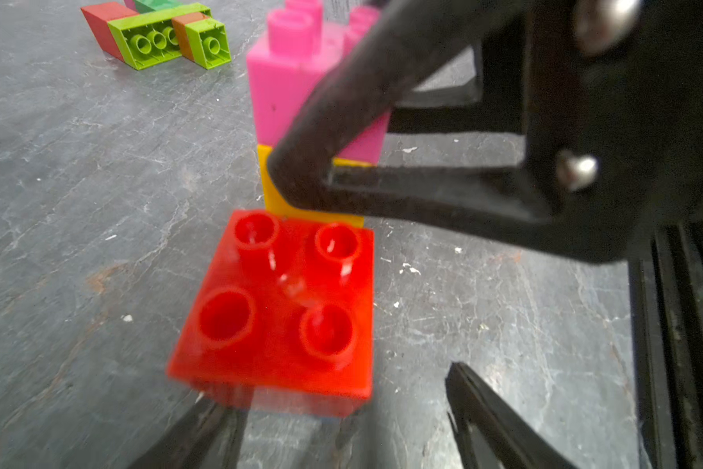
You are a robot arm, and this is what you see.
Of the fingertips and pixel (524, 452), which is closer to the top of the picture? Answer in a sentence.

The fingertips are nearer the top of the picture than pixel (524, 452).

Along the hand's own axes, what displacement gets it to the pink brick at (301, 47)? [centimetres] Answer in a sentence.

Getting the fingertips onto the pink brick at (301, 47) requires moving 1.0 centimeters left, 9.6 centimeters up and 0.2 centimeters forward.

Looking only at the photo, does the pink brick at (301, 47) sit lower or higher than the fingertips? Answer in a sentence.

In the photo, the pink brick at (301, 47) appears higher than the fingertips.

